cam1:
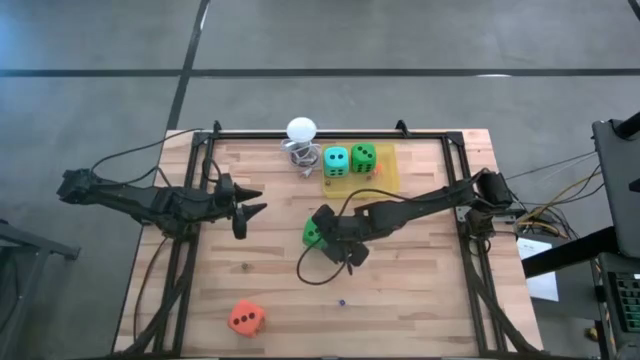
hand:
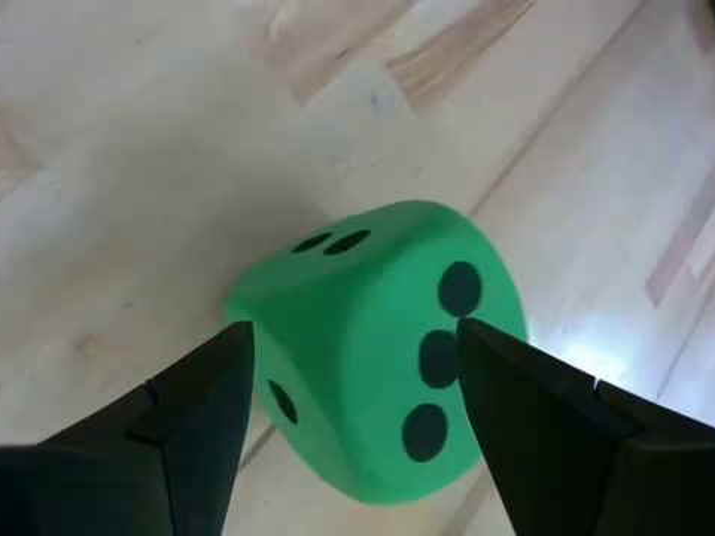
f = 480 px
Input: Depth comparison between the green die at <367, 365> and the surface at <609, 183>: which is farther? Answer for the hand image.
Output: Looks like the surface at <609, 183>.
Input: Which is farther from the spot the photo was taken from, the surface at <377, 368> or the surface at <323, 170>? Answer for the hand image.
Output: I'd go with the surface at <323, 170>.
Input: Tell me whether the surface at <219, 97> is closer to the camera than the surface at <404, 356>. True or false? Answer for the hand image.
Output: False
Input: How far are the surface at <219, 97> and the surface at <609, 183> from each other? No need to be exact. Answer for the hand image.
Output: Looks like 25 centimetres.
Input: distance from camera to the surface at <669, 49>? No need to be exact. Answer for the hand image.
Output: Close to 36 centimetres.
